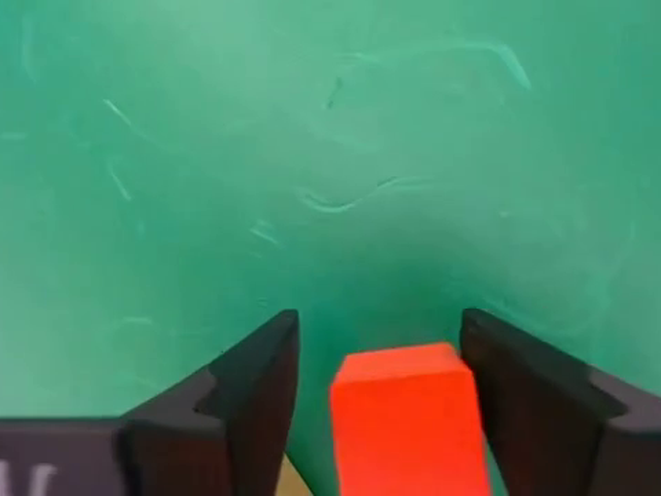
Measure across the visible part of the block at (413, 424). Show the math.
True size ≈ 2.7 cm
Opposite edges: (334, 433), (479, 417)
Apparent size = √((479 − 334)² + (433 − 417)²) = 146 px
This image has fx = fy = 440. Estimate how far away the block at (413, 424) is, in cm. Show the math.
Distance = focal length × true size / apparent size = 440 × 2.7 / 146 = 8.1 cm
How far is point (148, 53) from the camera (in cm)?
13.2
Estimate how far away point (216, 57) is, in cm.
12.9
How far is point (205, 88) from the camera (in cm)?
12.9
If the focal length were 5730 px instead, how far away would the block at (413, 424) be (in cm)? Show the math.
Distance = focal length × true size / apparent size = 5730 × 2.7 / 146 = 106.0 cm
